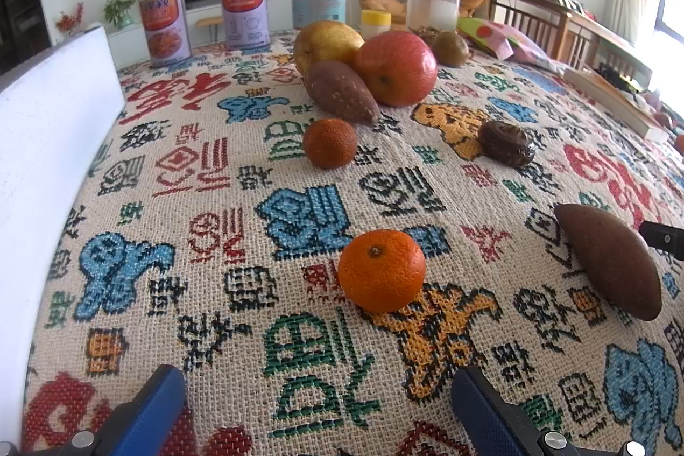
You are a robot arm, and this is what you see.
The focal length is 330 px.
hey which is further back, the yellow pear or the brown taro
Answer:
yellow pear
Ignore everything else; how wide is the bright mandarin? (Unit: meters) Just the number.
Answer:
0.033
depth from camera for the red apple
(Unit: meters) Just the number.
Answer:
0.205
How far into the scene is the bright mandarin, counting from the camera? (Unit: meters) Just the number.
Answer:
0.115
